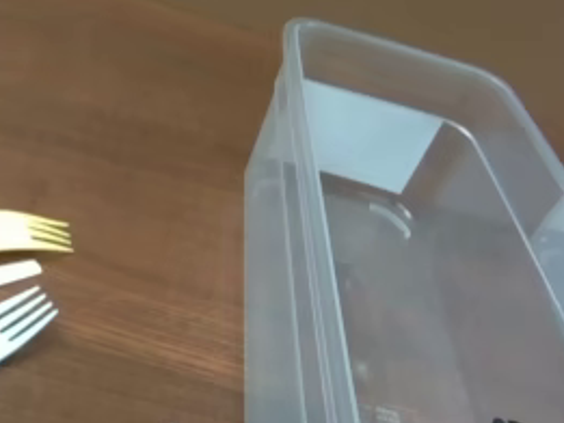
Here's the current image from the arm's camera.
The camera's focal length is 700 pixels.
(1) Guess how far the spot at pixel (x=348, y=89) is from the lens. Report lengths in metres. Round it. Use a full sentence.
Solution: The scene depth at the spot at pixel (x=348, y=89) is 0.42 m.
(2) I want to know how far the spot at pixel (x=431, y=251) is from the spot at pixel (x=113, y=139). Report lengths in metres. Round it. Use a full sentence.
Solution: The real-world distance between the spot at pixel (x=431, y=251) and the spot at pixel (x=113, y=139) is approximately 0.20 m.
(3) How far into the scene is the spot at pixel (x=148, y=134), counting from the camera in metres? Round it. Use a full sentence.
Solution: The range from the camera to the spot at pixel (x=148, y=134) is 0.44 m.
(4) Depth reading at the spot at pixel (x=422, y=115) in metres? Round it. Use a full sentence.
Solution: The scene depth at the spot at pixel (x=422, y=115) is 0.43 m.
(5) What's the camera's distance to the spot at pixel (x=431, y=251) in metres? Round it. Use a full sentence.
Solution: Along the camera's viewing axis, the spot at pixel (x=431, y=251) is 0.44 m out.
(6) Measure the straight-line distance from the spot at pixel (x=139, y=408) to the spot at pixel (x=348, y=89). Report lengths in metres. Round it. Use a full sentence.
Solution: The real-world distance between the spot at pixel (x=139, y=408) and the spot at pixel (x=348, y=89) is approximately 0.22 m.
